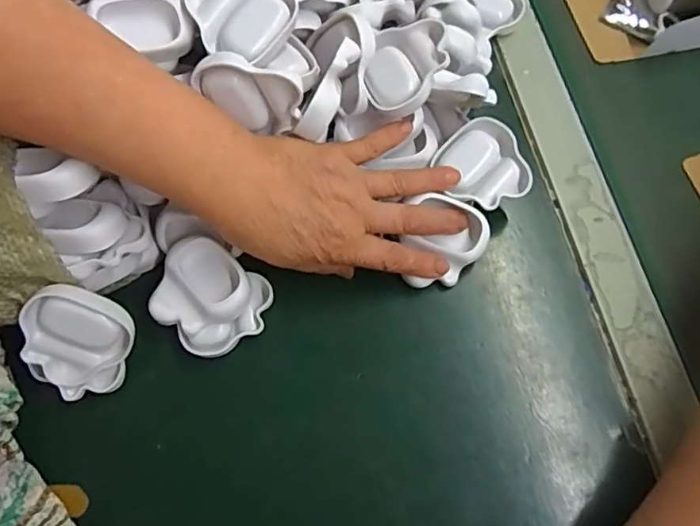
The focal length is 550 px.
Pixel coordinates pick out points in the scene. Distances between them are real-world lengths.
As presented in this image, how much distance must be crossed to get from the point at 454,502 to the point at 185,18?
33.0 centimetres

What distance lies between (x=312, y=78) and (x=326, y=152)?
1.79 inches

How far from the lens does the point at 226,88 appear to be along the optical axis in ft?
1.045

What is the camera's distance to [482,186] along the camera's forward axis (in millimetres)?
375

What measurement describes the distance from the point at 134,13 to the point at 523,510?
1.227 ft

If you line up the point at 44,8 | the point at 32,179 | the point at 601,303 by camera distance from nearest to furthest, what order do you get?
the point at 44,8 < the point at 32,179 < the point at 601,303

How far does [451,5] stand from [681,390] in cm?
29.6

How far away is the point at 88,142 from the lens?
0.926ft

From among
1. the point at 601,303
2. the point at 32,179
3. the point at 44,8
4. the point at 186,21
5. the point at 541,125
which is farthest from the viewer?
the point at 541,125

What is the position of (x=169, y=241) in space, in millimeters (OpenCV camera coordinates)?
(-122, -14, 369)

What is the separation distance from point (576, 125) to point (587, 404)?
20.5cm

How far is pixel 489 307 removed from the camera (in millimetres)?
373

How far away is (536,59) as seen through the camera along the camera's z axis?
44.4cm

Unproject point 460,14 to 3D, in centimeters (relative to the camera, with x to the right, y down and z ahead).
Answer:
(7.7, -17.3, 38.5)

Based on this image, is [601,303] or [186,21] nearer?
[186,21]

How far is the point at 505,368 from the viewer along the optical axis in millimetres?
359

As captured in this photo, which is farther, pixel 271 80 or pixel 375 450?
pixel 375 450

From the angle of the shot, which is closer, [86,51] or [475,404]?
[86,51]

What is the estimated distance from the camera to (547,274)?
0.381 m

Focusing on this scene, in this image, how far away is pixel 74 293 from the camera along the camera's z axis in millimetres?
322

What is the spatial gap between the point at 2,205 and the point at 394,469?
0.271 m

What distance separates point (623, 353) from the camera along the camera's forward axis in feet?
1.188

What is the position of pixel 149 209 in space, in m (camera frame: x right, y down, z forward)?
(-0.139, -0.037, 0.378)
